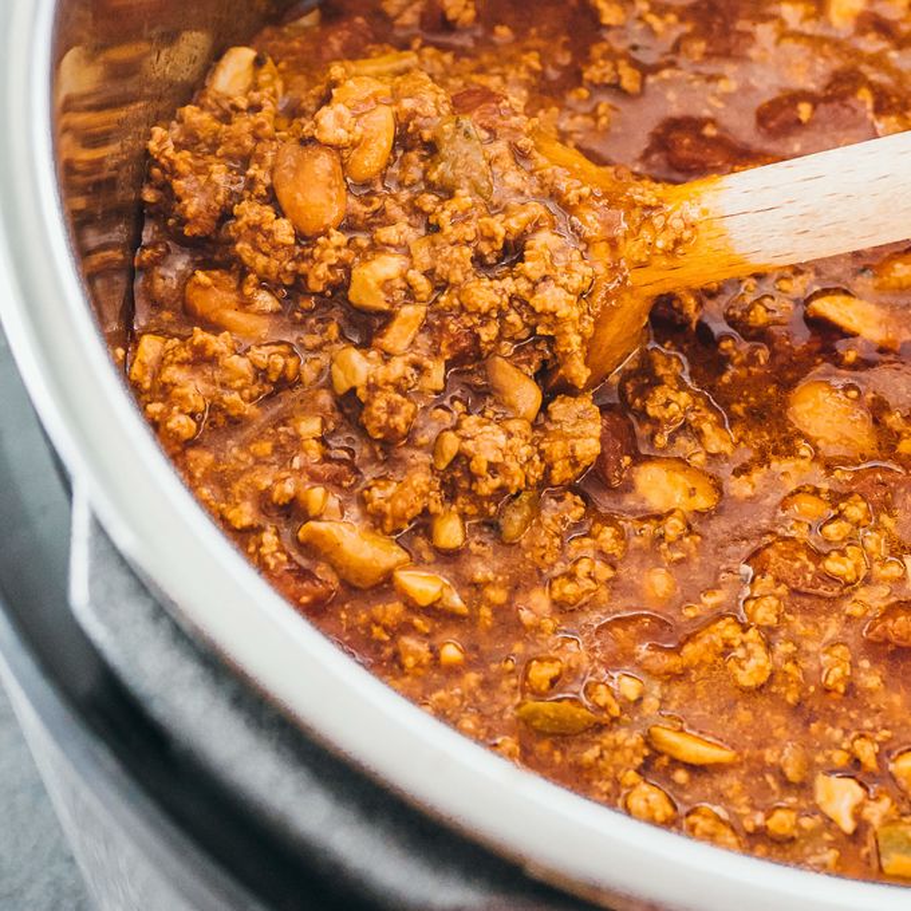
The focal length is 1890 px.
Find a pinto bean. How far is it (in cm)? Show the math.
Location: (310, 188)
Edges: (296, 142), (323, 233)
Size in pixels = √((323 − 296)² + (233 − 142)²) = 95 px
Real size ≈ 1.4 cm
Depth = focal length × real size ÷ size in pixels = 1890 × 1.4 ÷ 95 = 27.9 cm
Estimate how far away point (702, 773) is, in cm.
26.5
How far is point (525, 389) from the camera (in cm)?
27.9
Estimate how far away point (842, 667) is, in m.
0.273
